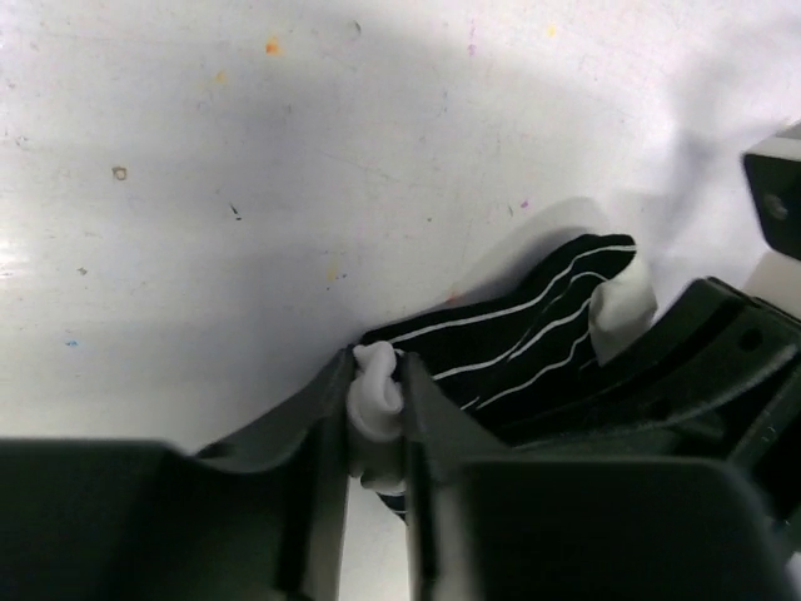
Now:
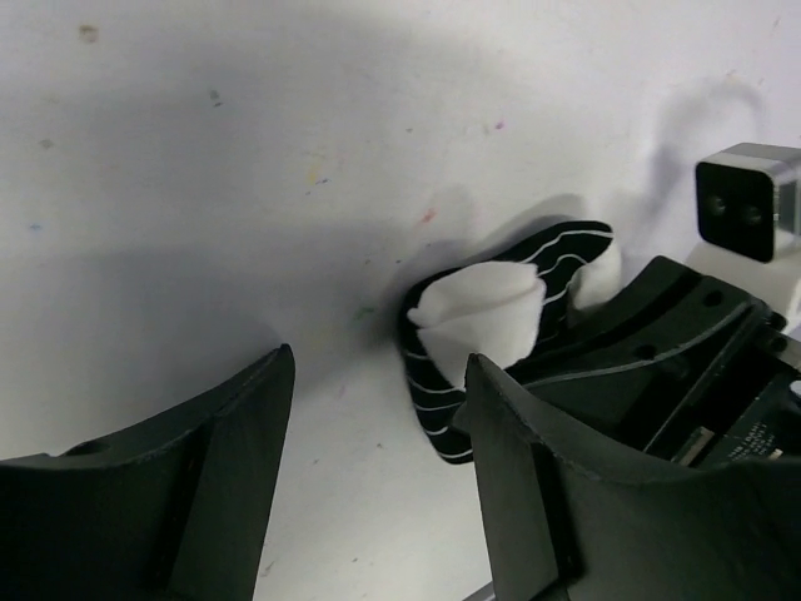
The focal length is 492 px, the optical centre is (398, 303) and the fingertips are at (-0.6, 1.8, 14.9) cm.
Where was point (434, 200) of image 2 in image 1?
[455, 283]
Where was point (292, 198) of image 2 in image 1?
[312, 294]
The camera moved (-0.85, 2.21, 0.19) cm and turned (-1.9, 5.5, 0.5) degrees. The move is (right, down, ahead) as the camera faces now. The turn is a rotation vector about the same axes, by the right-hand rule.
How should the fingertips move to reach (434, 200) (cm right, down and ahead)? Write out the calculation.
Match in image 1: (455, 283)
Lens distortion: small
Corrected for the turn = (455, 283) rotated by (1.9, -5.5, -0.5) degrees = (407, 267)
Shift in y = 267 − 200 = 67 px
Pixels from centre = 267 − 303 = -36 px
Depth = (focal length × move down − pixels from centre × move ahead) / shift = (492 × 2.21 − (-36) × 0.19) / 67 = (1087.32 − (-6.84)) / 67 = 1094.16 / 67 = 16.3 cm
Right of the camera = (x − centre x) × depth / focal length = (434 − 398) × 16.3 / 492 = 1.2 cm
Down from the camera = (y − centre y) × depth / focal length = (200 − 303) × 16.3 / 492 = -3.4 cm
From the fingertips = (right, down, depth) − fingertips = (1.2, -3.4, 16.3) − (-0.6, 1.8, 14.9) = (1.8, -5.2, 1.4) cm
Would the fingertips close on that exact spot? no
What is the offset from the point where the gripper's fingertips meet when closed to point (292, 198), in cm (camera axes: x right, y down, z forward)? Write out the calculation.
Match in image 1: (312, 294)
Lens distortion: small
Corrected for the turn = (312, 294) rotated by (1.9, -5.5, -0.5) degrees = (262, 278)
Shift in y = 278 − 198 = 80 px
Pixels from centre = 278 − 303 = -25 px
Depth = (focal length × move down − pixels from centre × move ahead) / shift = (492 × 2.21 − (-25) × 0.19) / 80 = (1087.32 − (-4.75)) / 80 = 1092.07 / 80 = 13.7 cm
Right of the camera = (x − centre x) × depth / focal length = (292 − 398) × 13.7 / 492 = -3.0 cm
Down from the camera = (y − centre y) × depth / focal length = (198 − 303) × 13.7 / 492 = -2.9 cm
From the fingertips = (right, down, depth) − fingertips = (-3.0, -2.9, 13.7) − (-0.6, 1.8, 14.9) = (-2.4, -4.7, -1.2) cm
Would the fingertips close on that exact spot? no
